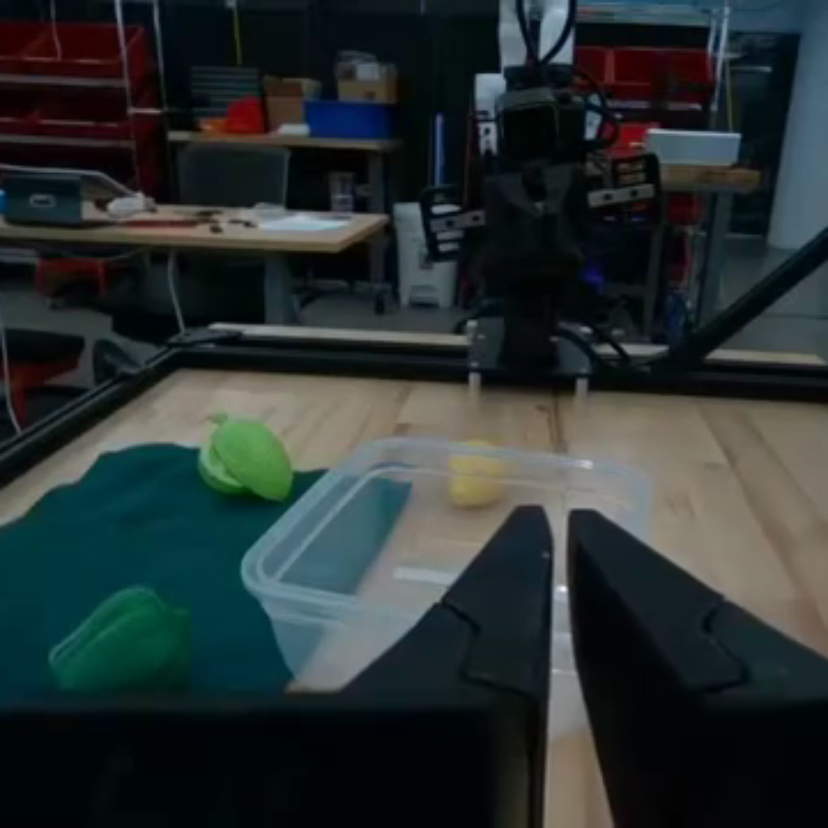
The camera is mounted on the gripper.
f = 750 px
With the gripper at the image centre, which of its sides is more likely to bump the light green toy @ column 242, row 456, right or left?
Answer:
Left.
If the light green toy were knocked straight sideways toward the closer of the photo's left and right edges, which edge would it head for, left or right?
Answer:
Left.
